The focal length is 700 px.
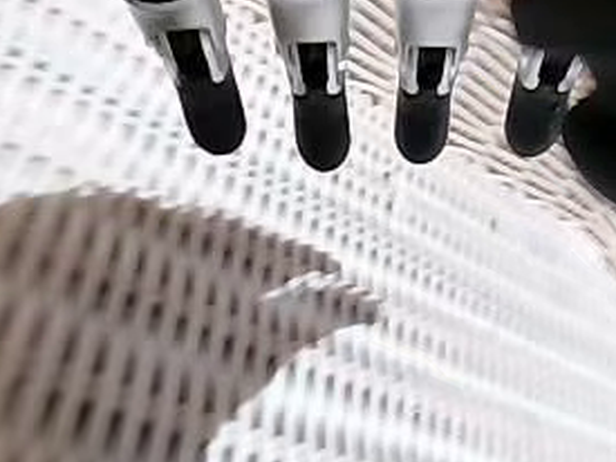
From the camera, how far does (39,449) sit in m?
0.124

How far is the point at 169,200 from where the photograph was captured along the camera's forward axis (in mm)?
182

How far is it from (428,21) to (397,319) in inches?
3.74

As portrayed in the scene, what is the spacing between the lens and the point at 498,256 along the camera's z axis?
0.259 m

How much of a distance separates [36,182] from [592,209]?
23.7 cm

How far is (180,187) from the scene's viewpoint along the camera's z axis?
0.188 meters

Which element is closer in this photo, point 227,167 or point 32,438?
point 32,438

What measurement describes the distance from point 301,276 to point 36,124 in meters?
0.074

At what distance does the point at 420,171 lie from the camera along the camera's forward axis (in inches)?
10.38

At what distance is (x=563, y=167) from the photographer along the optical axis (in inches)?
11.96

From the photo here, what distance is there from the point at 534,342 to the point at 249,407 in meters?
0.125

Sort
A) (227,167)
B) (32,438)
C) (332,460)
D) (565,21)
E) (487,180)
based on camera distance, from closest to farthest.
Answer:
(565,21)
(32,438)
(332,460)
(227,167)
(487,180)

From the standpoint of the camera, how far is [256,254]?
18.9 centimetres

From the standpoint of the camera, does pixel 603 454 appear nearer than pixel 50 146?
No

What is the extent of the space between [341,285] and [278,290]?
0.023 m

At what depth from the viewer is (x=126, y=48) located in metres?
0.209

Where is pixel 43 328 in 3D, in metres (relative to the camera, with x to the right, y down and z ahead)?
(-0.052, 0.020, 0.139)

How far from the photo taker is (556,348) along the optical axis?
0.803 feet

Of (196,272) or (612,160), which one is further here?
(196,272)

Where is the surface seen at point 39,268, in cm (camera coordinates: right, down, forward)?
(-5.5, 0.8, 14.8)

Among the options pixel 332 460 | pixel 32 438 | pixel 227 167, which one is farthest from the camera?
pixel 227 167

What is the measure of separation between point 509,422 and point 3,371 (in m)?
0.145

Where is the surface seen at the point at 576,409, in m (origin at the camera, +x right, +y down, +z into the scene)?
(0.092, 0.061, 0.231)
